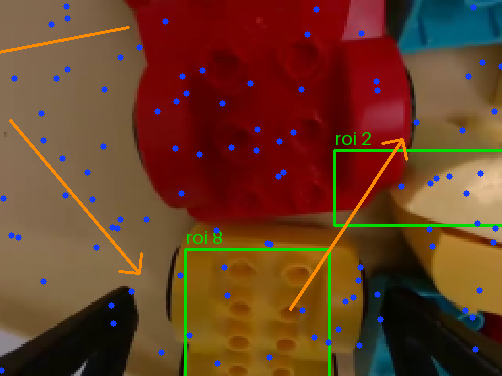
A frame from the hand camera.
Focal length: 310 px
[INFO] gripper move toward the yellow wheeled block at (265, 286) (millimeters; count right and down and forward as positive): (2, -8, -2)
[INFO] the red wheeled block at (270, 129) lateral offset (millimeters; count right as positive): 2
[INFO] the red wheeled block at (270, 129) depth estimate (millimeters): 67
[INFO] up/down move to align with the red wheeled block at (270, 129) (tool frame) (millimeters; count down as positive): -55
